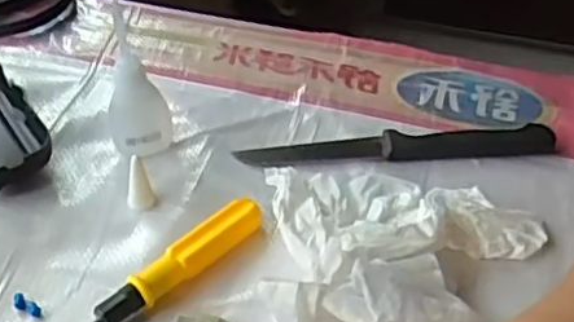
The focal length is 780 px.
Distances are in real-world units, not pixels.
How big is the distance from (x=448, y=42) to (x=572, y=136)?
151.2 centimetres

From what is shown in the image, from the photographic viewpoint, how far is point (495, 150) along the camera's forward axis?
18.26 inches

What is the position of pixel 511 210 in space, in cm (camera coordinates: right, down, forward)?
(11.6, 2.5, 42.2)

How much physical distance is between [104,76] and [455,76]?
0.753 feet

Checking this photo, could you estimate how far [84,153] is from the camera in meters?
0.459

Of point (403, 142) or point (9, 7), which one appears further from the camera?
point (9, 7)

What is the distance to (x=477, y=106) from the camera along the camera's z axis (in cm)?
49.9

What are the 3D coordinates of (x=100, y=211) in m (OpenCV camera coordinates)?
(-0.102, 0.028, 0.420)

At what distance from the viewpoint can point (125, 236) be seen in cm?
41.9

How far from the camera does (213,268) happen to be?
0.395 m

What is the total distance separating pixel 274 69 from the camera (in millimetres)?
515

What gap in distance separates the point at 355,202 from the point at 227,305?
0.289 ft

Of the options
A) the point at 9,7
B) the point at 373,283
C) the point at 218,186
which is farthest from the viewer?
the point at 9,7

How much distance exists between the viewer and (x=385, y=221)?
0.403m

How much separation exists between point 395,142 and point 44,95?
0.738 feet

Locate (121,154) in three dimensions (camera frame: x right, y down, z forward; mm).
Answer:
(-97, -4, 451)

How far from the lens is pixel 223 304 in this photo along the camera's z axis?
379 millimetres

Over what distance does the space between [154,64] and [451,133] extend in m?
0.201

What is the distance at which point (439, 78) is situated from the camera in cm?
51.4

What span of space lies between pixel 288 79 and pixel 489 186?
0.469 feet

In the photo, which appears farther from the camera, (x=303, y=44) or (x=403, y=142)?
(x=303, y=44)

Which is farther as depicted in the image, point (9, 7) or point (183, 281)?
point (9, 7)

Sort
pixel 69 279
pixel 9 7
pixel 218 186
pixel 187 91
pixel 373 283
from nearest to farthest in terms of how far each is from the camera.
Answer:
pixel 373 283, pixel 69 279, pixel 218 186, pixel 187 91, pixel 9 7
